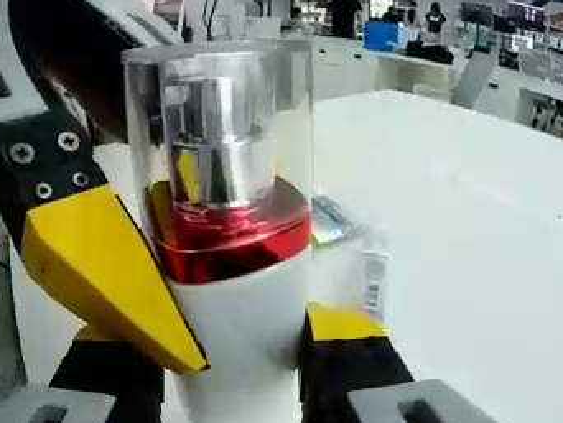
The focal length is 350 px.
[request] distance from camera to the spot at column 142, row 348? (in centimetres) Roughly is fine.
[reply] That's 7 centimetres.
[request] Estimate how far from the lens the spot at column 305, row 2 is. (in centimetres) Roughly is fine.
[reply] Looks like 502 centimetres.
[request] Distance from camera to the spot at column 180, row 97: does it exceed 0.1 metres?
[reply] No
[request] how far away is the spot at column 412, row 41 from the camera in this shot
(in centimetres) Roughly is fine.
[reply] 250 centimetres from the camera.
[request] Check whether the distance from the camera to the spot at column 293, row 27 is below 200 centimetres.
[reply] No
